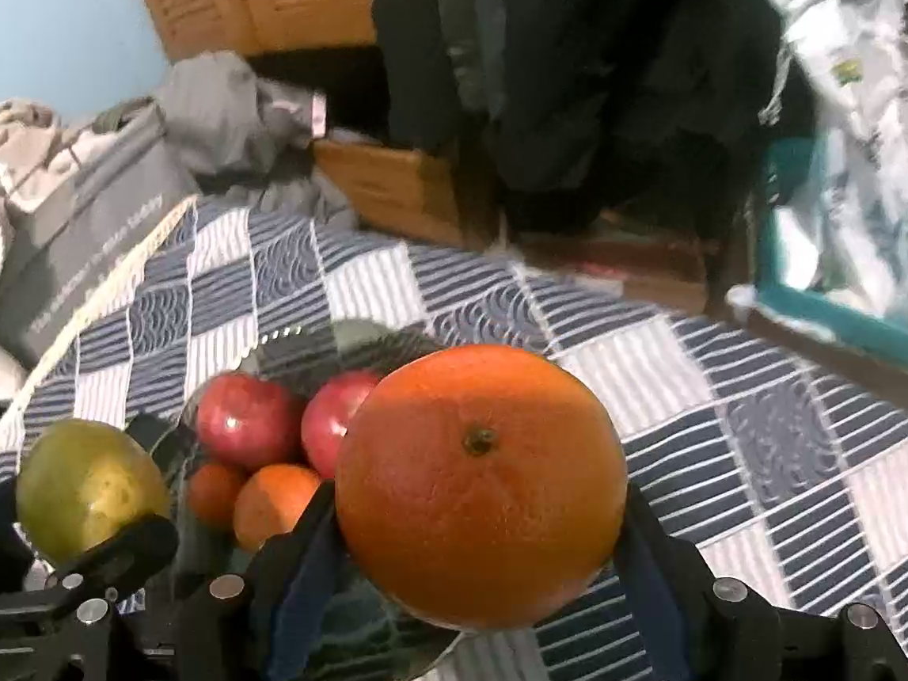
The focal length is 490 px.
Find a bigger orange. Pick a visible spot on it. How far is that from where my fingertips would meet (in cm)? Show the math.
Where the fingertips would meet: pixel (482, 503), depth ≈ 12.9 cm
Bigger orange: pixel (479, 469), depth ≈ 8.4 cm
Forward = object depth - fingertip depth = 8.4 - 12.9 = -4.5 cm
Right of the fingertips ≈ -0.1 cm
Down from the fingertips ≈ -1.9 cm
Straight-line distance = √(forward² + right² + down²) = √((-4.5)² + (-0.1)² + (-1.9)²) = 4.9 cm
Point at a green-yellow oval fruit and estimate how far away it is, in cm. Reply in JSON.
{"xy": [87, 480], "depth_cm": 11.6}
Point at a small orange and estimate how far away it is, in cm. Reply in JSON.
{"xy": [276, 494], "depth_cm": 23.9}
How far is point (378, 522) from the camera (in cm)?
8.7
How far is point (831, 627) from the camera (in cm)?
6.1
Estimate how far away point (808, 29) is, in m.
0.254
